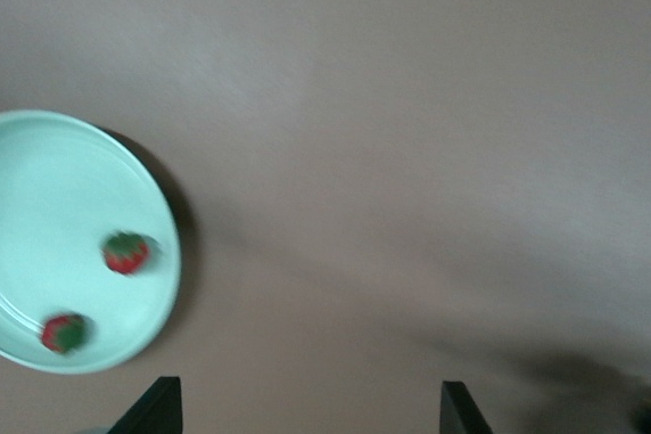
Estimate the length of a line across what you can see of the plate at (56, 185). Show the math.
Physical size ≈ 19.3 cm
Opposite edges: (76, 120), (76, 373)
Size in the image = 373 − 120 = 253 px
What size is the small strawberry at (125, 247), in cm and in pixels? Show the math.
Physical size ≈ 3.1 cm
Opposite edges: (125, 232), (125, 273)
Size in the image = 273 − 232 = 41 px
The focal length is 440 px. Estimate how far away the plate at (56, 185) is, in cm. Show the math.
Distance = focal length × physical size ÷ size in the image = 440 × 19.3 ÷ 253 = 33.6 cm
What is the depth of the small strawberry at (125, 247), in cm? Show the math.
Distance = focal length × physical size ÷ size in the image = 440 × 3.1 ÷ 41 = 33.3 cm
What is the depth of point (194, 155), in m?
0.334
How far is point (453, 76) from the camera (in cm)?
31.5
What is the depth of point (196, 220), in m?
0.343
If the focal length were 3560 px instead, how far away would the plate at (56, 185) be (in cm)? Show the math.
Distance = focal length × physical size ÷ size in the image = 3560 × 19.3 ÷ 253 = 271.6 cm
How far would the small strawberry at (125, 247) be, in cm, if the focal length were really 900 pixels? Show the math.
Distance = focal length × physical size ÷ size in the image = 900 × 3.1 ÷ 41 = 68.0 cm
